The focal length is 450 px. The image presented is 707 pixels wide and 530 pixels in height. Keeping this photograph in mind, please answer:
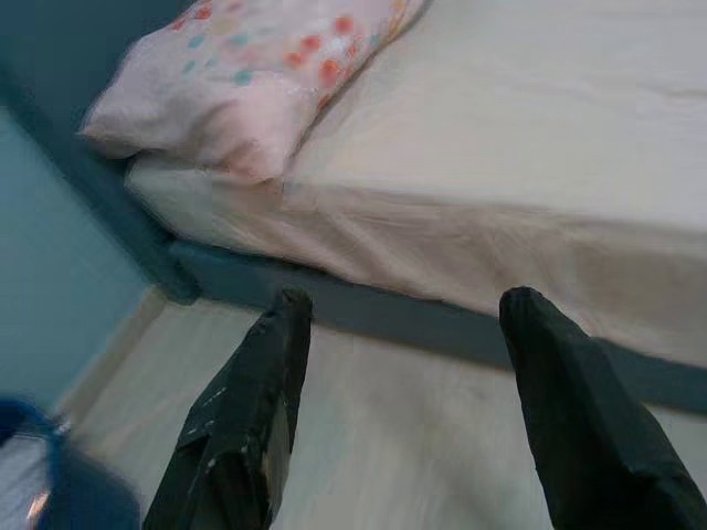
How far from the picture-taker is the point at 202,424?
67 millimetres

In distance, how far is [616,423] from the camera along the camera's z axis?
6.5 cm

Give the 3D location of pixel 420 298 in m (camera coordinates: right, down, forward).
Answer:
(0.100, 0.054, 0.726)

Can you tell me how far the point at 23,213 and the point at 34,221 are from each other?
0.023 m

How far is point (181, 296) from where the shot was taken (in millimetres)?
1039

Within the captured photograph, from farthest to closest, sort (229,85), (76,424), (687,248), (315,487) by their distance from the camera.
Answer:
1. (76,424)
2. (315,487)
3. (229,85)
4. (687,248)

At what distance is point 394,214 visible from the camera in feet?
1.991

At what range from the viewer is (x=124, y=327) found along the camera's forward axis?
106.8 cm

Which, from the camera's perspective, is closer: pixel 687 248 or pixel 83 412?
pixel 687 248

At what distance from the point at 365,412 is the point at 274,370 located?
2.684 feet

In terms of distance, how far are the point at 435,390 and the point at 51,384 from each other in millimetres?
795

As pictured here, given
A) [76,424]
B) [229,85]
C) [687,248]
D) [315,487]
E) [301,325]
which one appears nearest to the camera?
[301,325]

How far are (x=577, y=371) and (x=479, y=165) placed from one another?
0.563m

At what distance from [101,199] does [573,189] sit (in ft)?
2.642

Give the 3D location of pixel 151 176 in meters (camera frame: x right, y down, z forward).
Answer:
(-0.353, -0.153, 0.769)

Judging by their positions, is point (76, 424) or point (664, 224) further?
point (76, 424)

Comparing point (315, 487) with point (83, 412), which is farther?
point (83, 412)

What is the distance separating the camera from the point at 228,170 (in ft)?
2.086

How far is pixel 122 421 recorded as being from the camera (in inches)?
36.23

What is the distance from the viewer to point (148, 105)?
2.172 feet

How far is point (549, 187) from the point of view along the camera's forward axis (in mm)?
562

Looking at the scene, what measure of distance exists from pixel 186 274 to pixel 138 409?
0.294 meters

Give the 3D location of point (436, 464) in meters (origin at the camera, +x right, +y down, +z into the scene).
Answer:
(0.137, 0.346, 0.782)
